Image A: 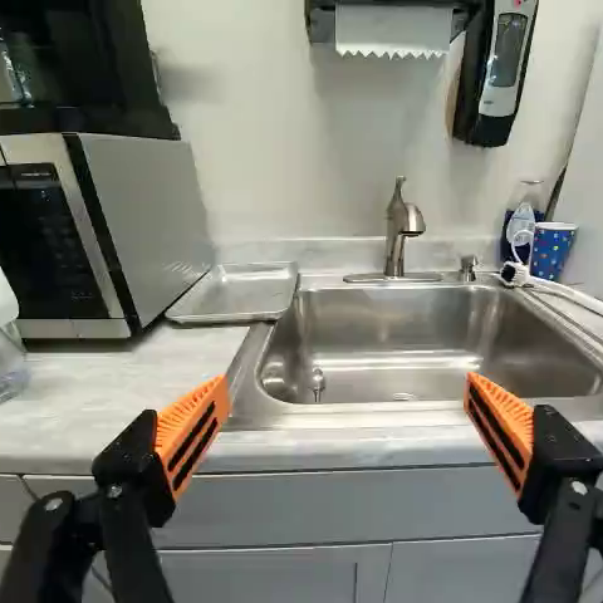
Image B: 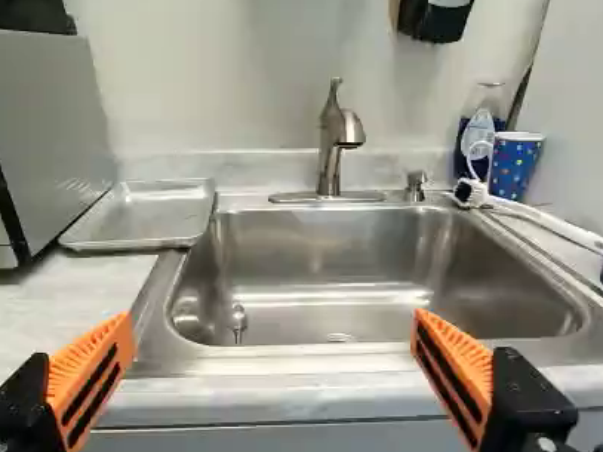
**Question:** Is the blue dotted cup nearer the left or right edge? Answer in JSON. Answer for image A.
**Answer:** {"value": "right"}

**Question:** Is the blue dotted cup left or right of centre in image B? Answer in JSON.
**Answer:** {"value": "right"}

